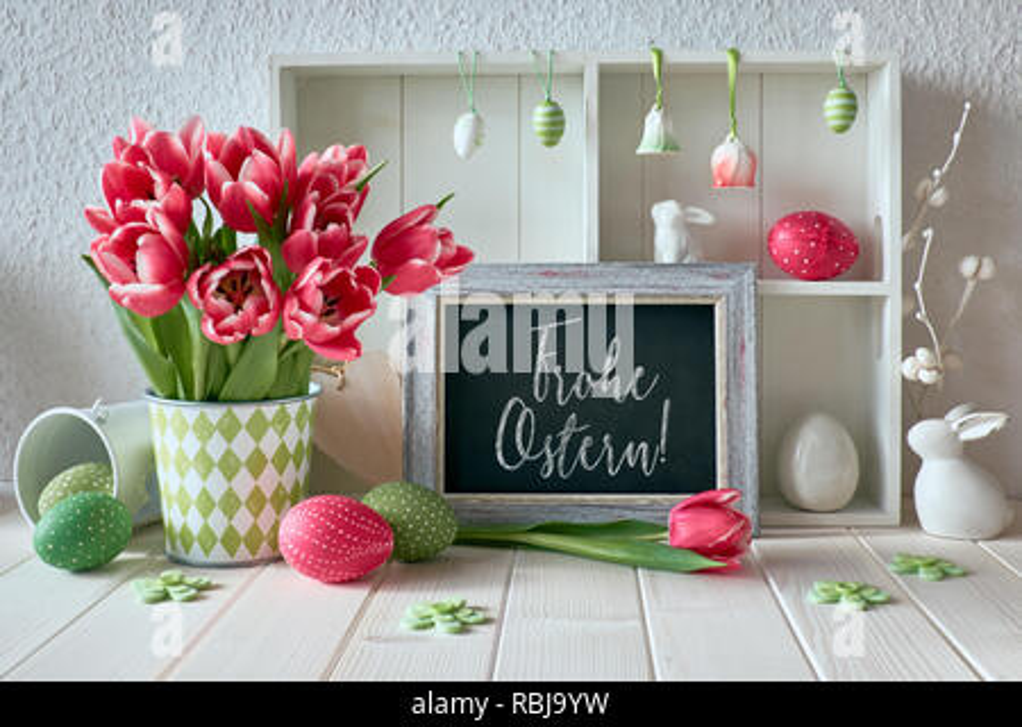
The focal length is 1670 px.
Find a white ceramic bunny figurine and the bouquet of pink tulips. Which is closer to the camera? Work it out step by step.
White ceramic bunny figurine: at (957, 478), depth ≈ 101.5 cm
Bouquet of pink tulips: at (264, 278), depth ≈ 89.7 cm
Compare the depths: 89.7 < 101.5
Closer to the camera: bouquet of pink tulips
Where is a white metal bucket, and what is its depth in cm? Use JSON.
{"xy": [85, 446], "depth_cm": 106.0}
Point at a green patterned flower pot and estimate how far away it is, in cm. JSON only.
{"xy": [230, 475], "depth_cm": 94.3}
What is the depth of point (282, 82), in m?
1.07
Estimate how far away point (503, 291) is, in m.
1.04
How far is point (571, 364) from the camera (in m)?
1.05
